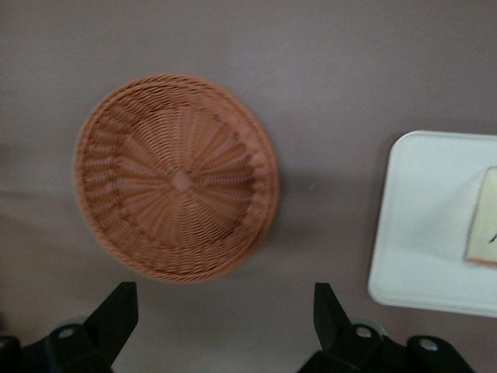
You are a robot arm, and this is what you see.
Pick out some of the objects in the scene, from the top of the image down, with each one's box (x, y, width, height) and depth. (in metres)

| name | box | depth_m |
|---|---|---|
| round wicker basket | [74, 75, 205, 208] | 0.457 |
| white plastic tray | [369, 131, 128, 186] | 0.427 |

